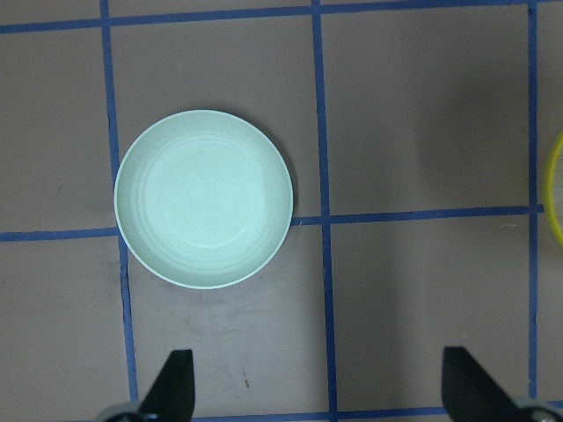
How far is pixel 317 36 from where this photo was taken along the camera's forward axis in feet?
1.530

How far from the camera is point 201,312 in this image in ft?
1.603

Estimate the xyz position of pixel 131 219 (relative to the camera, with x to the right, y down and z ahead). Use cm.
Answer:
(-17.7, 1.0, 46.8)

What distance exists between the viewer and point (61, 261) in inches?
19.16

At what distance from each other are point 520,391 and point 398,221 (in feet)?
0.843

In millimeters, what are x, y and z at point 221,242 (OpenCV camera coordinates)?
(-75, 38, 479)

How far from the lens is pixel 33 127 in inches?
18.77

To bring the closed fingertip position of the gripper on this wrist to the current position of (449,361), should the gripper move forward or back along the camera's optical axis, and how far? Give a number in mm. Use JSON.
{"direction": "back", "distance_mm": 19}

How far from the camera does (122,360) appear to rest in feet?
1.621

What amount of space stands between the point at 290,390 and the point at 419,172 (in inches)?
11.95

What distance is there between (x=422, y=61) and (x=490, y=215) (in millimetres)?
195

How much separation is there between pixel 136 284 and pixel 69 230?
0.334 ft

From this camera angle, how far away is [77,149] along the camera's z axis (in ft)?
1.568

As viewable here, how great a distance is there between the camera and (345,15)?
1.524ft

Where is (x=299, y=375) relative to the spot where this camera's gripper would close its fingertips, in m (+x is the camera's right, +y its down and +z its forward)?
(0.005, 0.142, 0.332)

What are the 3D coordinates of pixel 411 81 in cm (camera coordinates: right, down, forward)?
(14.5, -14.8, 46.8)

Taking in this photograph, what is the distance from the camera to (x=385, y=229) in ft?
1.572

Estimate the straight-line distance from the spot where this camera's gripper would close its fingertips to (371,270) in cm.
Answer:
33.5

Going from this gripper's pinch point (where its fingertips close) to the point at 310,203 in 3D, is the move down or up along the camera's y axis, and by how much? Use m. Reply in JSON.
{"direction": "up", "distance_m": 0.066}

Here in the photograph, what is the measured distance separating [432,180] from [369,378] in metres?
0.249

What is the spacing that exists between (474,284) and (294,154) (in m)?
0.263

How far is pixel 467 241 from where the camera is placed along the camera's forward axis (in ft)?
1.571
